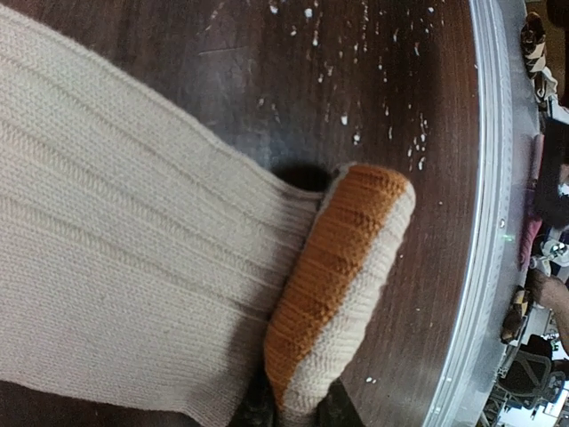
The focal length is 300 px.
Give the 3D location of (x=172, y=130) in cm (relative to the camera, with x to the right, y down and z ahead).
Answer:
(-2.8, -2.1, 6.3)

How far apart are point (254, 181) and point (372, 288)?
0.043 m

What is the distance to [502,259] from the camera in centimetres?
29.8

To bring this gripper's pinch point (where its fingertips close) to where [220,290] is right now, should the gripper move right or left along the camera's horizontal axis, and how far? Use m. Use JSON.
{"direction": "left", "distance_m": 0.020}

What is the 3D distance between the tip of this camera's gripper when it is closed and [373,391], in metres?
0.083

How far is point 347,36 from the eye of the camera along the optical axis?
0.098 metres

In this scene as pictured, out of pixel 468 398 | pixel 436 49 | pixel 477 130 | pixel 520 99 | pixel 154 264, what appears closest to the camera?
pixel 154 264

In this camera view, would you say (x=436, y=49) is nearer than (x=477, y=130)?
Yes

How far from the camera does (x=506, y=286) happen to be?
1.165 ft

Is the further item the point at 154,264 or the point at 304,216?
the point at 304,216

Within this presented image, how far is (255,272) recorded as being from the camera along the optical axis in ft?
0.271

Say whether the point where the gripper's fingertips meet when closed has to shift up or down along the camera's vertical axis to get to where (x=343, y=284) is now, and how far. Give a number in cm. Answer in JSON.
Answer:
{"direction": "up", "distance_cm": 3.7}

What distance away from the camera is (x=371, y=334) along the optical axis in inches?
5.24

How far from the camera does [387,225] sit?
0.256 ft

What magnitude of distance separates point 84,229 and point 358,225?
6.7 centimetres

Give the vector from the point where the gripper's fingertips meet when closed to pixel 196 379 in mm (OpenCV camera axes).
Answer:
(-29, -8, -18)

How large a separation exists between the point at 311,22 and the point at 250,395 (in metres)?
0.117

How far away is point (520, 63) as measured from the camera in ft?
1.091

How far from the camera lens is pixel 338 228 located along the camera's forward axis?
8.2 cm

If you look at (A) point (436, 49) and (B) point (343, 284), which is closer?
(B) point (343, 284)

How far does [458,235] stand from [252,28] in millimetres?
186

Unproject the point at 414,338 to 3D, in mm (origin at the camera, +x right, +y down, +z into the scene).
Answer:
(77, 73, 169)

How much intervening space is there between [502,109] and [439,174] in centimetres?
18.0

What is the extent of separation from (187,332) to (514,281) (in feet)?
1.759

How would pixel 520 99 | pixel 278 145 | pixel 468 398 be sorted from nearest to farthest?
pixel 278 145 < pixel 520 99 < pixel 468 398

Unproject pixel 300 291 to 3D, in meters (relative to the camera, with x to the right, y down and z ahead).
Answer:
(0.002, 0.019, 0.082)

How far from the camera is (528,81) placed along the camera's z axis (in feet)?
1.257
